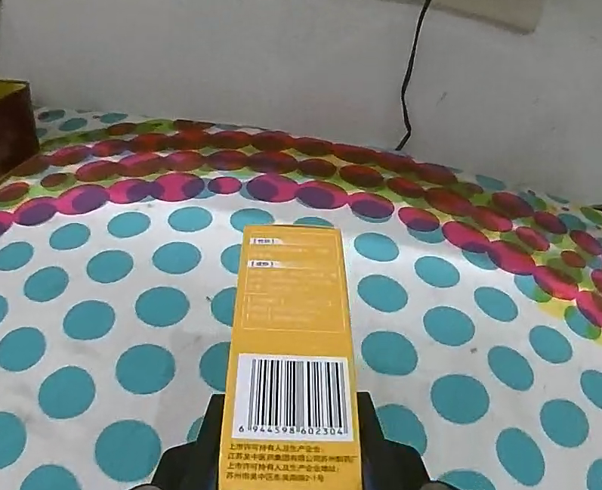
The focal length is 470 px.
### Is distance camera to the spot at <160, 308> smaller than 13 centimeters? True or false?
false

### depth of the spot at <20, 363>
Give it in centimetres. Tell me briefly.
16.3 centimeters.

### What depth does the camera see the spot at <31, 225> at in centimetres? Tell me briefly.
I'd estimate 23.8 centimeters.

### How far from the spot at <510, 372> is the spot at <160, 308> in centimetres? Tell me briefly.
Estimated: 15.6 centimeters.

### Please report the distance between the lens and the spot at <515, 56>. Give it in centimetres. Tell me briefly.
I'd estimate 28.5 centimeters.

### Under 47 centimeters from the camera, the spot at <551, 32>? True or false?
true

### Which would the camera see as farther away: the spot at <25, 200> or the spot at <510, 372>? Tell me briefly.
The spot at <25, 200>.

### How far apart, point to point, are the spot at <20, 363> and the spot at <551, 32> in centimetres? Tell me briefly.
Straight line: 36.7 centimeters.

